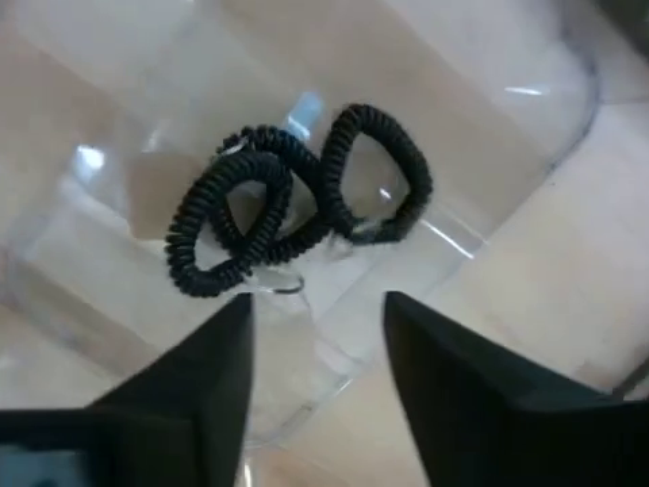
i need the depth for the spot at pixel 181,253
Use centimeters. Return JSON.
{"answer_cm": 14.4}
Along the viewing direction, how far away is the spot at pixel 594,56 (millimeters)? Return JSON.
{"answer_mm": 184}
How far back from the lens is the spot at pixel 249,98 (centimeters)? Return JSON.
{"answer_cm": 16.5}
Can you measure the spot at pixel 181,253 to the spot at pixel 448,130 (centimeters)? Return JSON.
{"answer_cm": 11.5}
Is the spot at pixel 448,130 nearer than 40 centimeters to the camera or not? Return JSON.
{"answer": true}
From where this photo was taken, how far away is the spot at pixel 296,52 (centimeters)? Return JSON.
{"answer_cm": 16.4}
